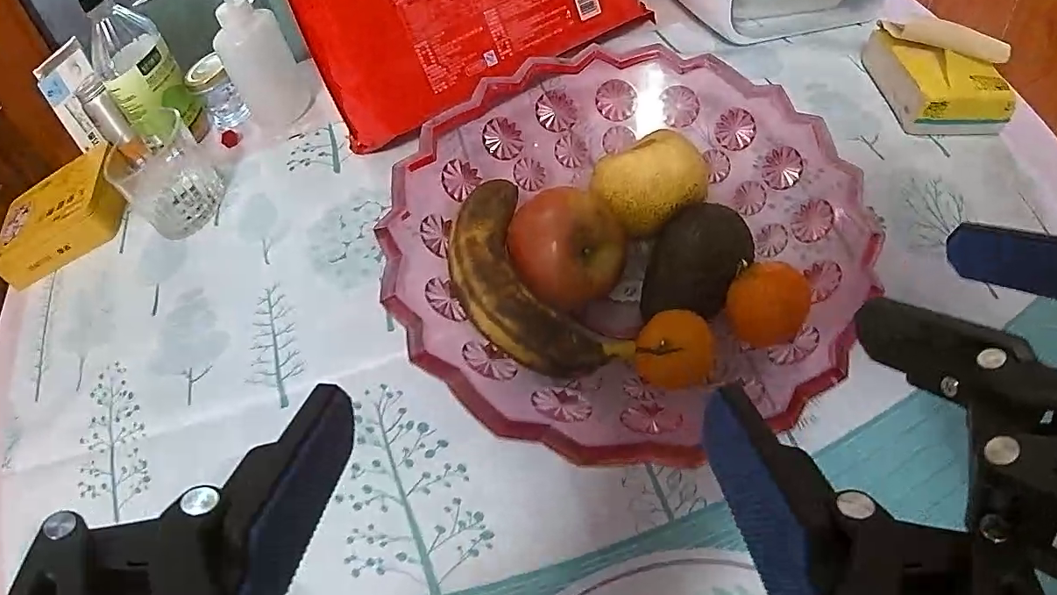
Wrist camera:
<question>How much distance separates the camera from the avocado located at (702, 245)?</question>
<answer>274mm</answer>
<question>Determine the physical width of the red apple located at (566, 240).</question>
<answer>60mm</answer>
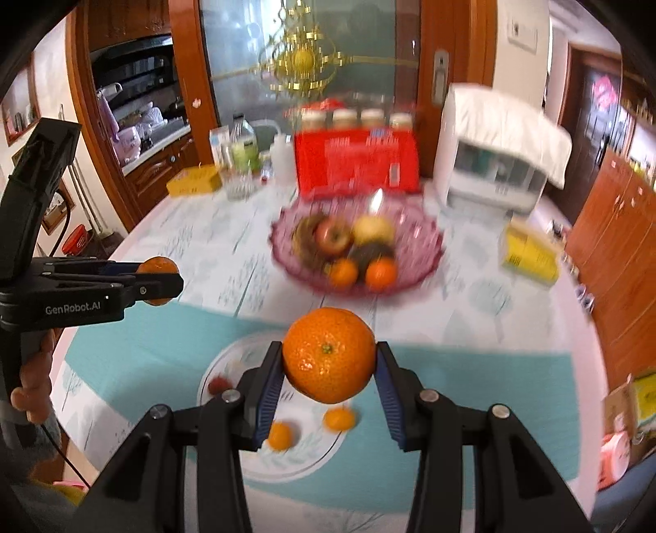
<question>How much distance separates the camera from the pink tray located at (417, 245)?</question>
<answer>399mm</answer>
